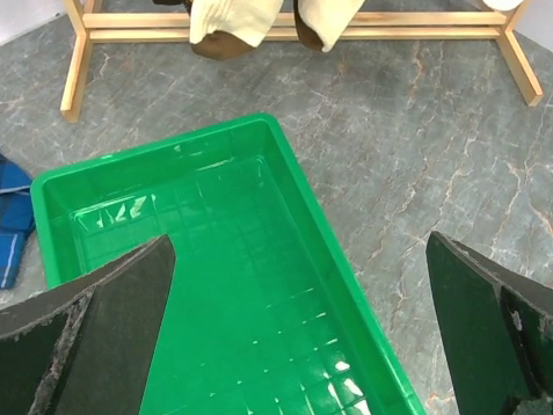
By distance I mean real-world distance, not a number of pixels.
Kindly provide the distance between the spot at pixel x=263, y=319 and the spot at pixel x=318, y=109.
27.6 cm.

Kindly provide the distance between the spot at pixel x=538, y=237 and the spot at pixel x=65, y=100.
56.7 cm.

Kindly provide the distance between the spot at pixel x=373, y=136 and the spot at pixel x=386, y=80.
10.1 cm.

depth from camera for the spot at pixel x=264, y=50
62.3 cm.

